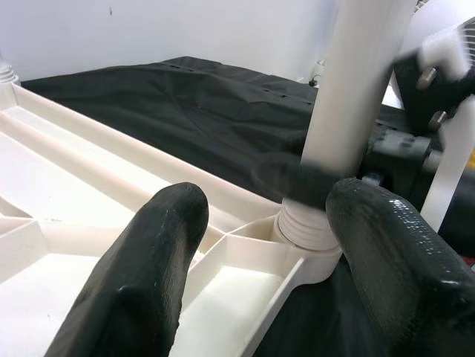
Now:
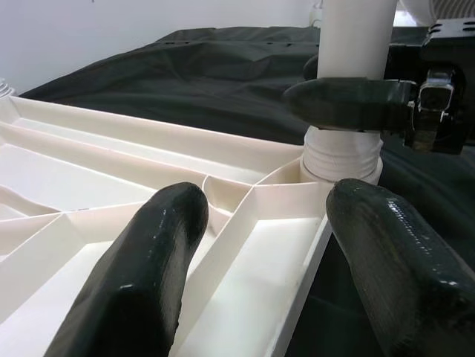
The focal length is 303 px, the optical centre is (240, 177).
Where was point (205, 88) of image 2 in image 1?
[198, 121]
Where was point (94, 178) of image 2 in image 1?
[73, 188]
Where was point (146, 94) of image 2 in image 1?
[141, 112]
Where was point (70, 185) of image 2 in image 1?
[48, 189]
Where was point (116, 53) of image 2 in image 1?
[122, 64]
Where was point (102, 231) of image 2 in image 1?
[70, 244]
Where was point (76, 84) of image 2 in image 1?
[76, 86]
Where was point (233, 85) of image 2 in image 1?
[224, 124]
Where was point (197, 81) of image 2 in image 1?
[192, 111]
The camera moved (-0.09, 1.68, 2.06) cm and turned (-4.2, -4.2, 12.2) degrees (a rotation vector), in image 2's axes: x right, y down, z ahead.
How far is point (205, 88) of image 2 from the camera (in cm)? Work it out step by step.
Match in image 1: (198, 121)
Lens distortion: small
Corrected for the turn = (198, 121) rotated by (4.2, 4.2, -12.2) degrees = (207, 106)
Shift in y = 106 − 88 = 18 px
Pixels from centre = 106 − 177 = -71 px
Depth = (focal length × move down − pixels from centre × move ahead) ÷ shift = (303 × 1.68 − (-71) × 2.06) ÷ 18 = (509.04 − (-146.26)) ÷ 18 = 655.3 ÷ 18 = 36.4 cm
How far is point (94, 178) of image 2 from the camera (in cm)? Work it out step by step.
Match in image 1: (73, 188)
Lens distortion: small
Corrected for the turn = (73, 188) rotated by (4.2, 4.2, -12.2) degrees = (105, 197)
Shift in y = 197 − 178 = 19 px
Pixels from centre = 197 − 177 = 20 px
Depth = (focal length × move down − pixels from centre × move ahead) ÷ shift = (303 × 1.68 − 20 × 2.06) ÷ 19 = (509.04 − 41.2) ÷ 19 = 467.84 ÷ 19 = 24.6 cm
